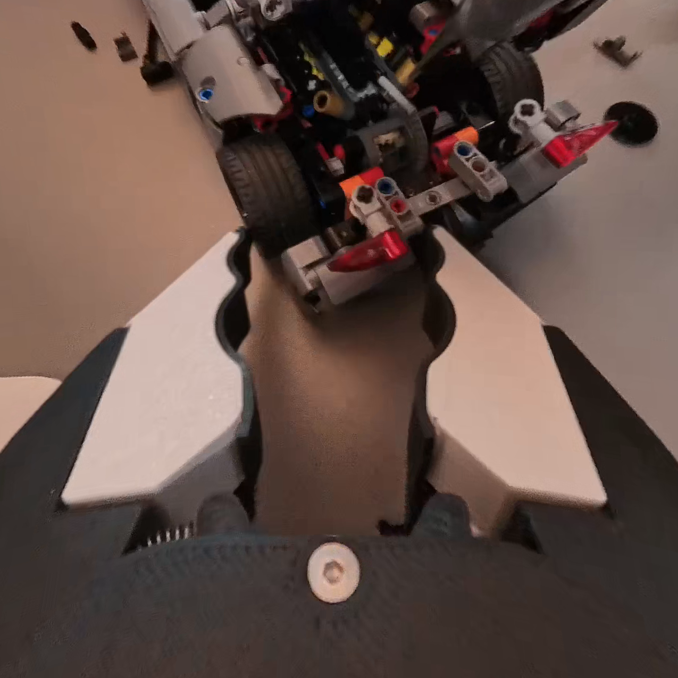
Q: what depth is the spot at (406, 499) at
A: 15 cm
B: 32 cm
C: 7 cm
D: 68 cm
A: A
Q: Say the depth of the spot at (555, 59).
A: 12 cm
B: 20 cm
A: B
Q: How far away does the spot at (600, 429) sit from the point where this was shot?
A: 1 cm
B: 2 cm
C: 7 cm
D: 4 cm
A: C
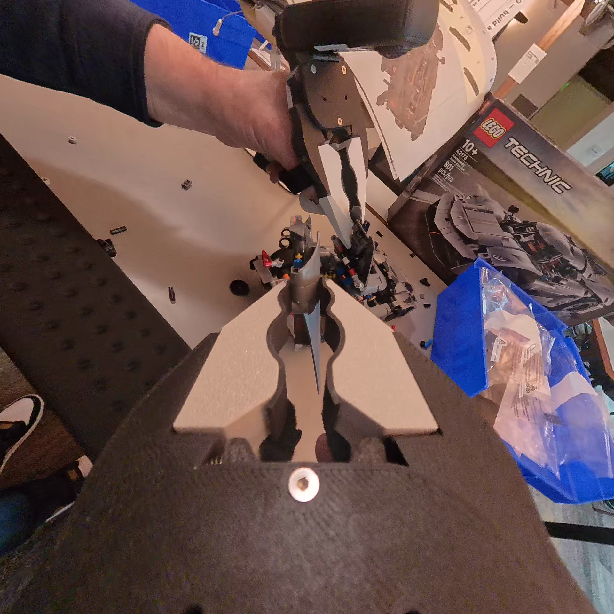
Q: what depth is the spot at (220, 421) at
A: 6 cm
B: 30 cm
C: 14 cm
D: 3 cm
A: A
Q: Say the depth of the spot at (383, 390).
A: 5 cm
B: 7 cm
A: B
Q: How far away does the spot at (121, 54) sit from the point where this was shot?
A: 21 cm
B: 9 cm
C: 14 cm
A: A
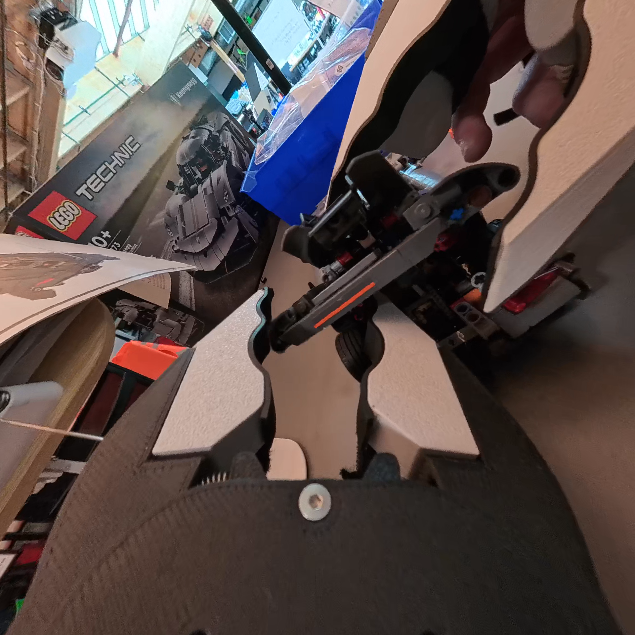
Q: what depth is the spot at (406, 256) at
A: 6 cm
B: 9 cm
C: 14 cm
A: B
Q: Say the depth of the spot at (103, 169).
A: 32 cm
B: 20 cm
C: 51 cm
A: A
Q: How far away does the spot at (631, 382) sit from the point where this was shot?
A: 3 cm
B: 11 cm
C: 5 cm
A: B
